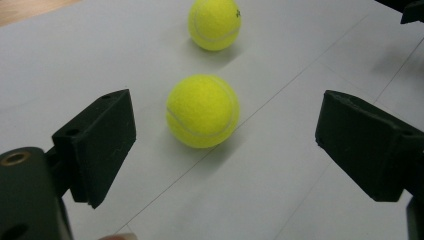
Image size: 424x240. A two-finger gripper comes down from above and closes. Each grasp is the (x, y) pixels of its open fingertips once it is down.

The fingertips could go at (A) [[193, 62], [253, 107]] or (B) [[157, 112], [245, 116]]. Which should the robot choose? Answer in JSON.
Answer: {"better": "B", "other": "slips"}

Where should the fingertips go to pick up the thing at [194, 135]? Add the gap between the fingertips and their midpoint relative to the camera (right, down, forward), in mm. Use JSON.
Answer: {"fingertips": [[155, 109], [248, 122]], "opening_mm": 84, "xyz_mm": [-9, -3, 195]}

